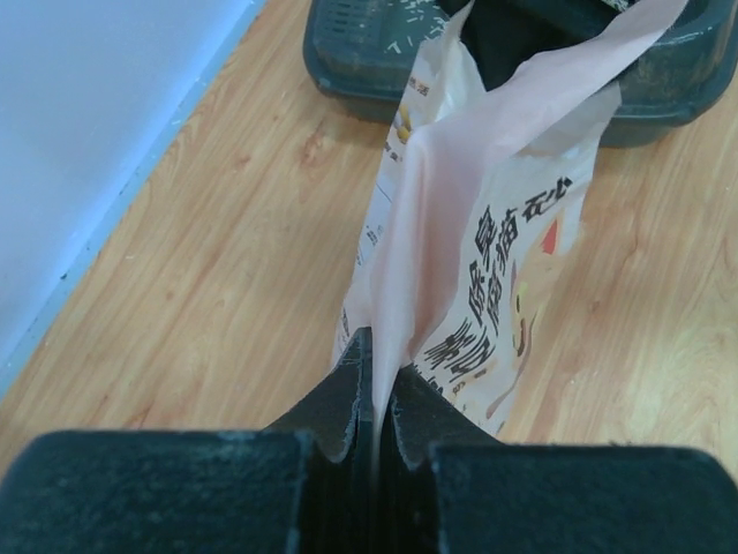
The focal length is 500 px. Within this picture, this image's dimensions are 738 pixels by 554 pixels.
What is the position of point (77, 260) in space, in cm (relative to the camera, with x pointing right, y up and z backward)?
(-29.6, 1.7, -51.1)

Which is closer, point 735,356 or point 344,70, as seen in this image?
point 735,356

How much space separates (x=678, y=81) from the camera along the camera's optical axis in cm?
34.8

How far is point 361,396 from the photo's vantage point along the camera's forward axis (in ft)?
0.309

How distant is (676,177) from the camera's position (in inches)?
16.27

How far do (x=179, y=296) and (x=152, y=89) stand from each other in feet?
0.754

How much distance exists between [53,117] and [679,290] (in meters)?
0.547

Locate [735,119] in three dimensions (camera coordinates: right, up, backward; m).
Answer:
(0.318, 0.137, -0.422)

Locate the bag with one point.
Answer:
(482, 266)

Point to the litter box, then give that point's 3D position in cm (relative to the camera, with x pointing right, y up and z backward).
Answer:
(678, 110), at (22.7, 12.3, -35.9)

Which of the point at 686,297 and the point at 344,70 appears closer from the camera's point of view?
the point at 686,297

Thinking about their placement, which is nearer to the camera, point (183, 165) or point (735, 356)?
point (735, 356)

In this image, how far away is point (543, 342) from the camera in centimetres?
38.7

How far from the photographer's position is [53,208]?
18.74 inches

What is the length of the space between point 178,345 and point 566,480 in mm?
452

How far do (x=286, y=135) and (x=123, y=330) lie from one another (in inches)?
9.51

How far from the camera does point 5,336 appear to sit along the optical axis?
47.9cm

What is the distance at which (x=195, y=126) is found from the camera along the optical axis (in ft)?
1.737

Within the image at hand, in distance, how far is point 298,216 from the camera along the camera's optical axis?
1.533ft
